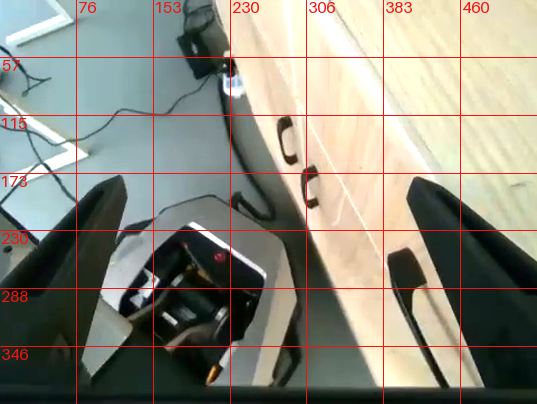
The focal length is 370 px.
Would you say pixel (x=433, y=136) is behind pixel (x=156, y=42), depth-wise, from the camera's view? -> No.
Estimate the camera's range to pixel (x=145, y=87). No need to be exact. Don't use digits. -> One hundred twenty-five centimetres.
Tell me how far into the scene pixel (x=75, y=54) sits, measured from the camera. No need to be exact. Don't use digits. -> One hundred thirty centimetres.
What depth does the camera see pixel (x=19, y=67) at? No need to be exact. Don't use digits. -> One hundred thirty-one centimetres.
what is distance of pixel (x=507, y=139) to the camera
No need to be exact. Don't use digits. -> Seventeen centimetres.
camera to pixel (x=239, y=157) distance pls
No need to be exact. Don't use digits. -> One hundred fifteen centimetres.
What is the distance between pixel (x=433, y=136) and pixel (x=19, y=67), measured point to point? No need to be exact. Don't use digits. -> One hundred sixty centimetres.
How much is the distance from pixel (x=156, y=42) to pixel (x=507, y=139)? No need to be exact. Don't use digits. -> One hundred thirty-seven centimetres.
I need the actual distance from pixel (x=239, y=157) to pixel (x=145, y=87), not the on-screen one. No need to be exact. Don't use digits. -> Forty-four centimetres.
